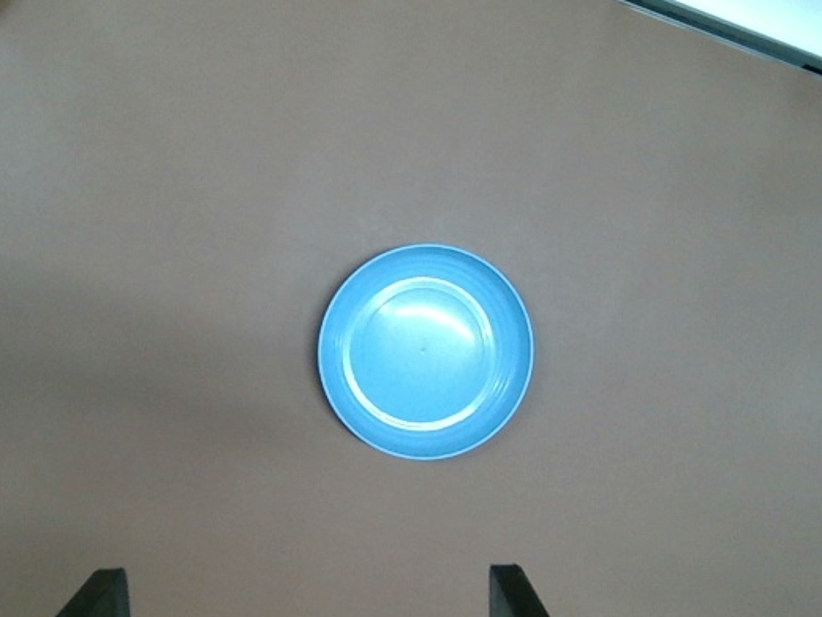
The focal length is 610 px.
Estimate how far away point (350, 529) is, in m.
0.590
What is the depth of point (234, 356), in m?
0.570
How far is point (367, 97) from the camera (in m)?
0.557
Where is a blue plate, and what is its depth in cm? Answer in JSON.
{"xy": [427, 337], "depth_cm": 57.2}
